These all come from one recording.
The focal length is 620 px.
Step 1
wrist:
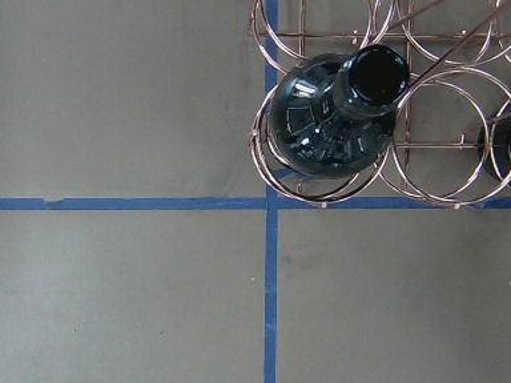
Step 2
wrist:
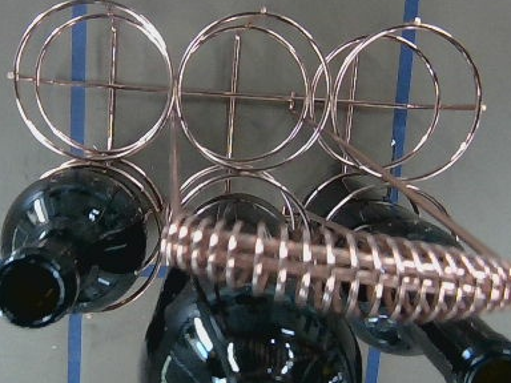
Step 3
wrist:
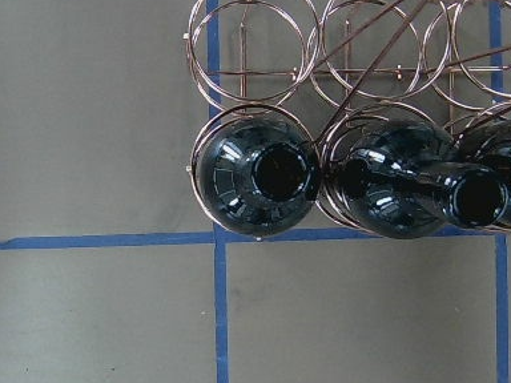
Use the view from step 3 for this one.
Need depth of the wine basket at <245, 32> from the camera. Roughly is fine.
Around 520 mm.
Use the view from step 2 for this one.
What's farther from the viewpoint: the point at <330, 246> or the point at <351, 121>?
The point at <351, 121>.
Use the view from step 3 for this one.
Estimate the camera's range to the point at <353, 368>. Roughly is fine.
Around 519 mm.
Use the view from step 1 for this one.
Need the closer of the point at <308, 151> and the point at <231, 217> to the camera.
The point at <308, 151>.
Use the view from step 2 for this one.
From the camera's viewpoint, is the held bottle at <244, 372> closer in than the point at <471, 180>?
Yes.
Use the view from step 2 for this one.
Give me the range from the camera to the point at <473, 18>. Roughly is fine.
Around 463 mm.
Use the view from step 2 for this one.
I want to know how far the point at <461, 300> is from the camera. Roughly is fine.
Around 150 mm.
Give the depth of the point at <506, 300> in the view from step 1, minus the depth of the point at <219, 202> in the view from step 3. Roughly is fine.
158 mm.
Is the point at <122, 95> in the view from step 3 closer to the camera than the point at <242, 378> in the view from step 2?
No.
